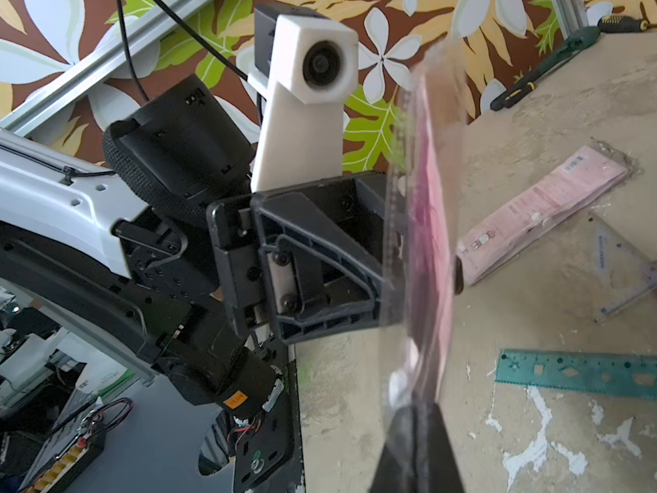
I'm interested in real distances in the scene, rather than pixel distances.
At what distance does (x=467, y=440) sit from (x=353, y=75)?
28.0 cm

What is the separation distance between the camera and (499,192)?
48.2 centimetres

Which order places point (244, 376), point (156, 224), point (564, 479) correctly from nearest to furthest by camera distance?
point (564, 479) < point (156, 224) < point (244, 376)

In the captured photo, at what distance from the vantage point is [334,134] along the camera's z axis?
0.200 metres

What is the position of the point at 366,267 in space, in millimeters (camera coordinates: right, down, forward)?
(16, 7, 149)

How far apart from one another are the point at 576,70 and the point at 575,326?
47.0 cm

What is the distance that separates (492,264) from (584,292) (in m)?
0.107

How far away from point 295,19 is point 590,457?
0.305 m

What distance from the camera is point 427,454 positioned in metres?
0.077

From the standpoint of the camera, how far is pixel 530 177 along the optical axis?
457 millimetres

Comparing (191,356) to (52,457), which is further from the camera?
(52,457)

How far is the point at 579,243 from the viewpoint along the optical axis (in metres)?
0.343

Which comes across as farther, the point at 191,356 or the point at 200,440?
the point at 200,440

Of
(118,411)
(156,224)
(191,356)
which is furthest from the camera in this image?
(118,411)

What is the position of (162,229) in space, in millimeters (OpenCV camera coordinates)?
(-115, -13, 305)

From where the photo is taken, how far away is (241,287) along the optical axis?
7.83 inches

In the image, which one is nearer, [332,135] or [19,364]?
[332,135]

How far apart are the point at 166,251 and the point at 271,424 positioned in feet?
0.882

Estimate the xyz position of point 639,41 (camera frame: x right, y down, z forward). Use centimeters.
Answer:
(48.4, -29.8, 48.4)

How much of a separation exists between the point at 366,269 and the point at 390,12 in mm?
623

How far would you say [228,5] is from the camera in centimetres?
59.9

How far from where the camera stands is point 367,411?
1.333 ft

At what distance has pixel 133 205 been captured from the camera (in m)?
0.323
